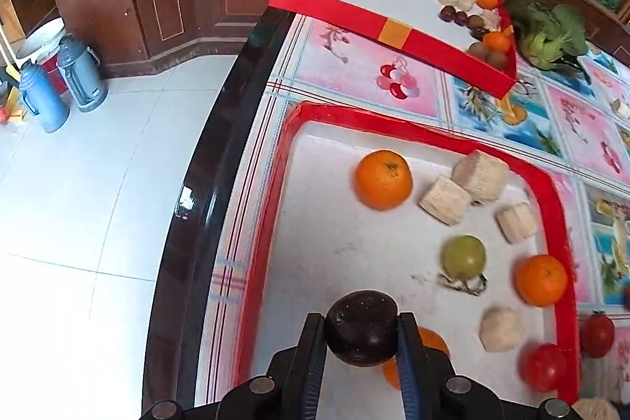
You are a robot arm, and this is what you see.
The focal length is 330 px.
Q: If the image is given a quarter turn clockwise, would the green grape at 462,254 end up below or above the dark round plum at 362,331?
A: below
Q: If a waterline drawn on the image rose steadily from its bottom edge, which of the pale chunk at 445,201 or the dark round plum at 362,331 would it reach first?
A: the dark round plum
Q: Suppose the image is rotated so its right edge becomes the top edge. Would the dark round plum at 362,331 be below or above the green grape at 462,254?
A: below
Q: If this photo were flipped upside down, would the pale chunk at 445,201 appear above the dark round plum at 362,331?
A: no
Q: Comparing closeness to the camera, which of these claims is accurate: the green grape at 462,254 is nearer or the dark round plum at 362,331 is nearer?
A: the dark round plum is nearer
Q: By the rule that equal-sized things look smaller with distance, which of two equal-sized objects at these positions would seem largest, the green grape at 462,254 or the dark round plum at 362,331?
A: the dark round plum
